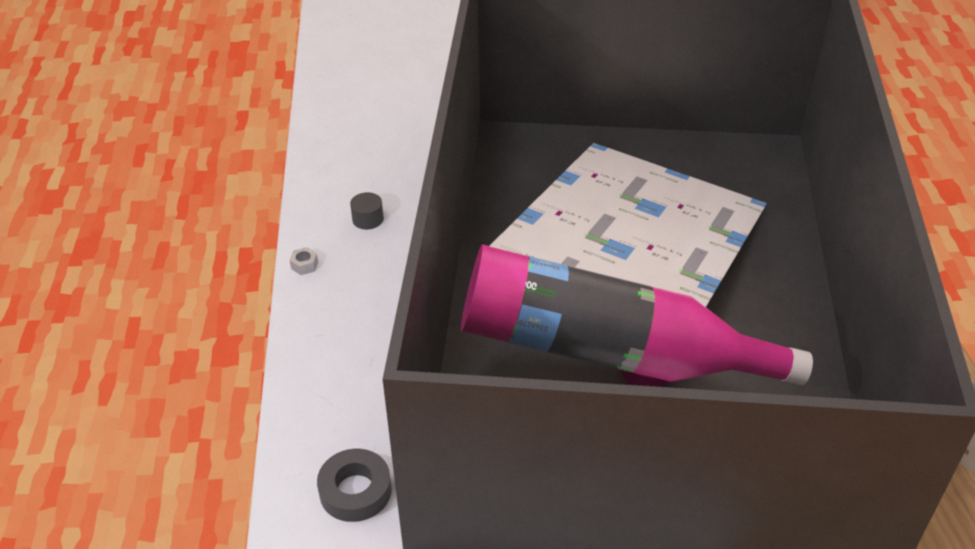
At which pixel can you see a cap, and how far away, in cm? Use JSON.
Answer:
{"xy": [366, 210], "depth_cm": 116.0}

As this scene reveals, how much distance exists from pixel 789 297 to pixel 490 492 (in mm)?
431

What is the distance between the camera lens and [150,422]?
196.2 centimetres

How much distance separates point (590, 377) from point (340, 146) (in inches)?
17.89

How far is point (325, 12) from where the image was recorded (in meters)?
1.497

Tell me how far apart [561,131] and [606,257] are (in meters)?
0.284

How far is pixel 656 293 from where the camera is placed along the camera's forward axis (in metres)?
0.910

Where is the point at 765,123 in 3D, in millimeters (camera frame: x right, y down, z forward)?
(329, -179, 1273)

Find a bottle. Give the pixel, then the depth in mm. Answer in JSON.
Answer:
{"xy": [613, 322], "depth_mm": 888}

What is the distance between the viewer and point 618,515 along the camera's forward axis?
2.711 feet

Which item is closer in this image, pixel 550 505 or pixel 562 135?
pixel 550 505

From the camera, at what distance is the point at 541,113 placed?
4.240 feet

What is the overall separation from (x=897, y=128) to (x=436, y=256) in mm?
1952

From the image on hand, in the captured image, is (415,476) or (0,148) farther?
(0,148)

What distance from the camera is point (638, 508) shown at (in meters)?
0.818

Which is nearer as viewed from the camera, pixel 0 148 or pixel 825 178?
pixel 825 178

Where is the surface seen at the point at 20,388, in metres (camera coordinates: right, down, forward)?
(-0.877, 0.214, 2.021)

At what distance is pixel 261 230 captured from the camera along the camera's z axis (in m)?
2.330

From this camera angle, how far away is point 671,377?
0.914 metres
